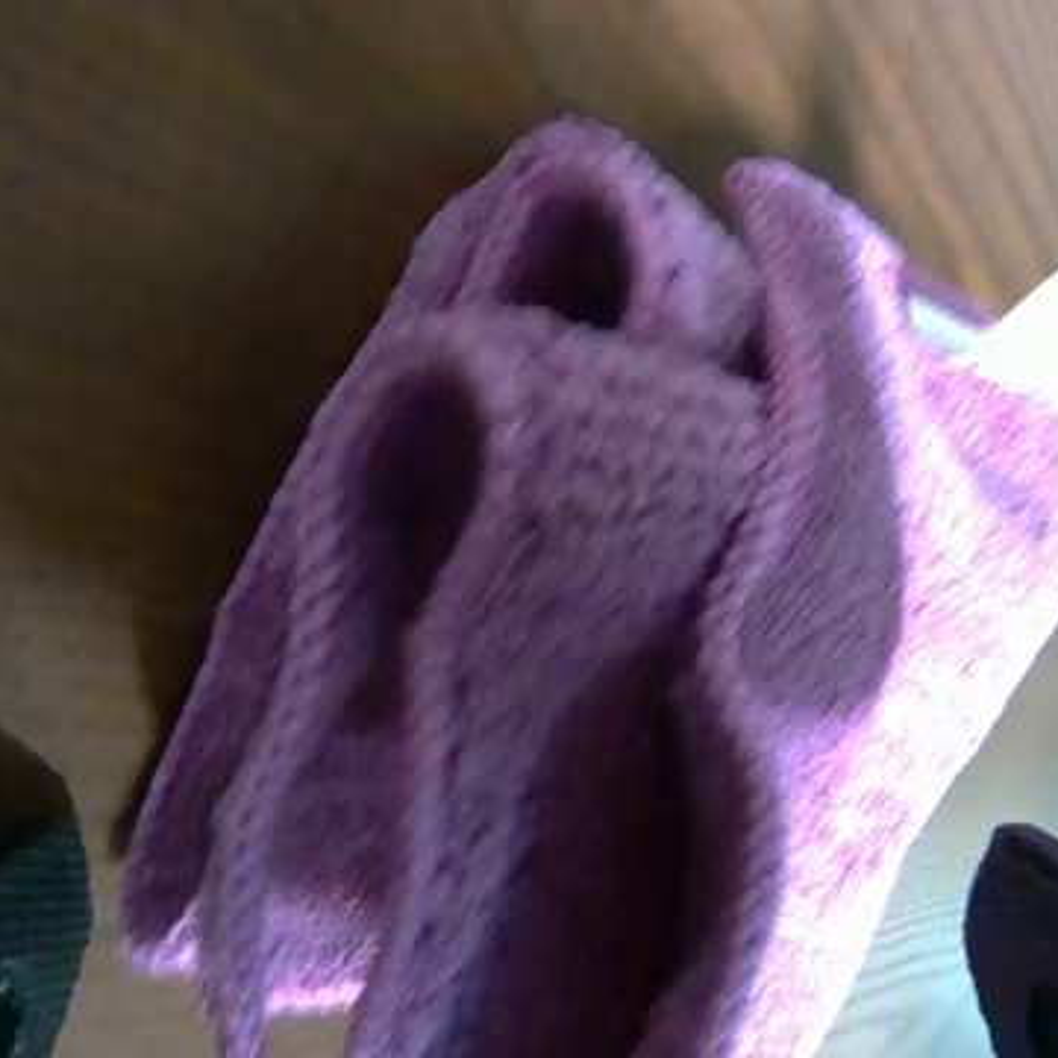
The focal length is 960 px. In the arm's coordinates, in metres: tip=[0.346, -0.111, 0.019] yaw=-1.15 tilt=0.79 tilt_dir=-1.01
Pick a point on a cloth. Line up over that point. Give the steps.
Cloth: at (648, 598)
Spot straight below the gripper: (506, 868)
Gap right in the picture ≈ 0.004 m
Gap up in the picture ≈ 0.032 m
Picture right, in the arm's axes = (cos(yaw), sin(yaw)) = (cos(-1.15), sin(-1.15)) = (0.408, -0.913)
Picture up, in the arm's axes = (-sin(yaw), cos(yaw)) = (0.913, 0.408)
Move = gap right × picture right + gap up × picture up = 0.004 × (0.408, -0.913) + 0.032 × (0.913, 0.408) = (0.031, 0.009) m
Goal = tip + move = (0.346, -0.111) + (0.031, 0.009) = (0.377, -0.102) m
Distance to move = √(0.031² + 0.009²) = 0.032 m
Lined up to begin with (within 0.02 m)? 0.032 ≥ 0.02, so no
